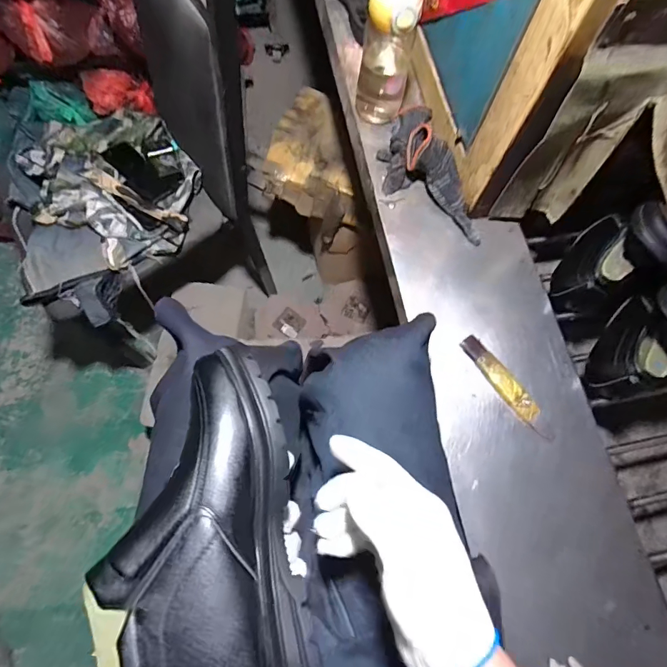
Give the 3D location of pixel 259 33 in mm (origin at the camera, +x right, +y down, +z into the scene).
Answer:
(-286, -1160, 1600)

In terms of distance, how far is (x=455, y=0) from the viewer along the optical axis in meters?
0.538

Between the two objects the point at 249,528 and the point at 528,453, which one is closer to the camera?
the point at 249,528

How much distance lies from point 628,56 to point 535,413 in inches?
15.21

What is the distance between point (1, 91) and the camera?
121.2cm

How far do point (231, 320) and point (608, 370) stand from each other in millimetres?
877

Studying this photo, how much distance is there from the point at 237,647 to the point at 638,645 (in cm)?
46.7

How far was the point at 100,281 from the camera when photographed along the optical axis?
0.826 meters

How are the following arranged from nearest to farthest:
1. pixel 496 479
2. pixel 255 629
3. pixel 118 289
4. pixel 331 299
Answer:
pixel 255 629, pixel 496 479, pixel 118 289, pixel 331 299

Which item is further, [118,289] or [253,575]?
[118,289]

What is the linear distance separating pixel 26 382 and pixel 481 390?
126.0 cm

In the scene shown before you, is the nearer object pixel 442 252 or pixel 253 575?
pixel 253 575

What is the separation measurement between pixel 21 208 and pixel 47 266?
0.169m

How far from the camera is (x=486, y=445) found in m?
0.527

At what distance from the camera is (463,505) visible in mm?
504

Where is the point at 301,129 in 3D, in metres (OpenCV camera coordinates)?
(-0.079, -0.506, 1.027)

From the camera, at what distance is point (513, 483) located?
0.519 m

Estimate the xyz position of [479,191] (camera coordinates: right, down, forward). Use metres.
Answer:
(0.200, -0.196, 0.567)

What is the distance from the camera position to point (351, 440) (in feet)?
1.151

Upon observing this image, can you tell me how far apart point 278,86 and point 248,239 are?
3.234ft

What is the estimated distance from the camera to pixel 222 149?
765 millimetres

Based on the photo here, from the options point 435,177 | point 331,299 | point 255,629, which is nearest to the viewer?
point 255,629

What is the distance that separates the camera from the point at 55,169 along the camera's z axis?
2.745 feet
